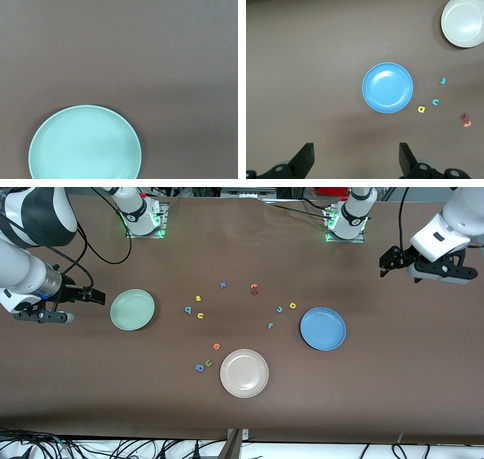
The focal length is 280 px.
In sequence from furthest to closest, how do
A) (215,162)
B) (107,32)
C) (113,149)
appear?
(215,162) > (113,149) > (107,32)

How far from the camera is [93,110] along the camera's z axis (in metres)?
0.48

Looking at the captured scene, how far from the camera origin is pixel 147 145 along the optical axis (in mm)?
521

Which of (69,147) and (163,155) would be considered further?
(163,155)

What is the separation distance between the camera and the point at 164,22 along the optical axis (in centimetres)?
49.0

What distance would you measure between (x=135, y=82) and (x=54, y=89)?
0.459 feet

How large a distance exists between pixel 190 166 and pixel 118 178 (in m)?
0.14

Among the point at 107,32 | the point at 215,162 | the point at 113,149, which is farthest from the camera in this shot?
the point at 215,162

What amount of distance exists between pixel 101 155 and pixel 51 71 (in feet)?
0.57

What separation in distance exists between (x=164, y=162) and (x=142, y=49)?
213mm

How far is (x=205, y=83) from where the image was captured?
521mm

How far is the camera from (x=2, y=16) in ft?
1.45

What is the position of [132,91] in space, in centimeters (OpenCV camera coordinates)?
(2.2, 0.4, 49.9)

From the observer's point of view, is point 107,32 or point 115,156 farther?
point 115,156

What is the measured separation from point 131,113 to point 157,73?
81mm

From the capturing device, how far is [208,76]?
1.703ft

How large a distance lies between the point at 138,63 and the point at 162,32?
0.06 meters

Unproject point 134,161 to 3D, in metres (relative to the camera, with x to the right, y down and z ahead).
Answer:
(0.028, 0.129, 0.504)

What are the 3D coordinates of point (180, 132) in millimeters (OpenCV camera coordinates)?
(110, 79, 528)

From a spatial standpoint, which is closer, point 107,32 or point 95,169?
point 107,32

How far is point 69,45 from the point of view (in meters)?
0.47

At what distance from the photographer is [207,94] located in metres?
0.52

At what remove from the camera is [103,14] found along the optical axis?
1.541ft
